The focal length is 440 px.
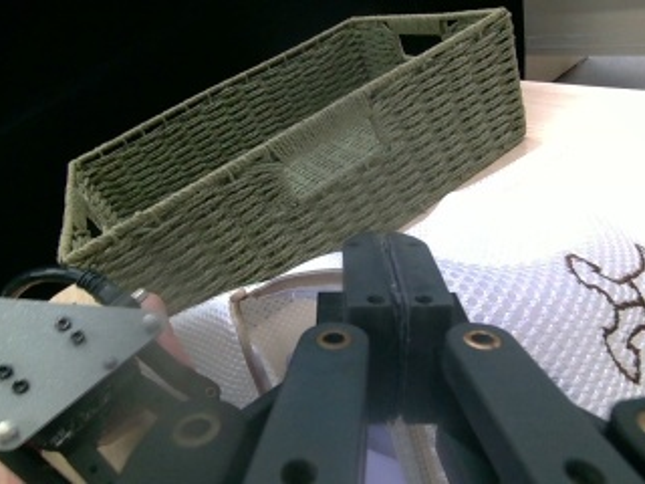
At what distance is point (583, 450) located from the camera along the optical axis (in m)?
0.048

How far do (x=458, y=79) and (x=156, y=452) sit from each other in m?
0.359

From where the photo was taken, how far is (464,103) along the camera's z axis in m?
0.358

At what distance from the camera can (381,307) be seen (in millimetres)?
80

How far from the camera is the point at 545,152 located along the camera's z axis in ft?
1.225

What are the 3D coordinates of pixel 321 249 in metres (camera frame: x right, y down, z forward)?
(0.000, 0.006, 0.350)

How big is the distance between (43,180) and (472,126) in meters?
1.002

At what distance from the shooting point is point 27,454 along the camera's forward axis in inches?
7.20

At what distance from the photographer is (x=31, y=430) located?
0.462ft

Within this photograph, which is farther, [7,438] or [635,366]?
[635,366]

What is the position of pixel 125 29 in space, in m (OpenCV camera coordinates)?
(-0.430, -0.467, 0.975)

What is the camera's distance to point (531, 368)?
6.3 cm

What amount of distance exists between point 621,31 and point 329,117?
1349 millimetres

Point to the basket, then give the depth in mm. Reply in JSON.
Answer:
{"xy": [319, 190], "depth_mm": 332}

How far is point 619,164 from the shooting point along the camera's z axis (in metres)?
0.324

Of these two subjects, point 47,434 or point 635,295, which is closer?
point 47,434

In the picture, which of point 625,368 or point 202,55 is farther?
point 202,55

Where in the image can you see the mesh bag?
[619, 202]

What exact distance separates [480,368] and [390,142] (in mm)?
296
